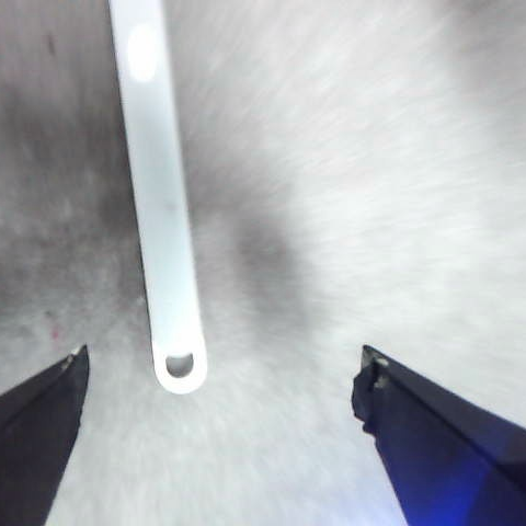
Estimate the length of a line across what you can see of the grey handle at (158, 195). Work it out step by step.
Actual size ≈ 2.0 cm
Opposite edges: (133, 198), (186, 192)
Size in the image = sqrt((186 - 133)^2 + (198 - 192)^2) = 53 px
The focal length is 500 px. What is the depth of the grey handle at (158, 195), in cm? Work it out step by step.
Distance = focal length * actual size / size in the image = 500 * 2.0 / 53 = 18.9 cm
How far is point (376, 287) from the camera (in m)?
0.22
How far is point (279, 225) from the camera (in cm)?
21.2
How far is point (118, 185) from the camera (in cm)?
19.4
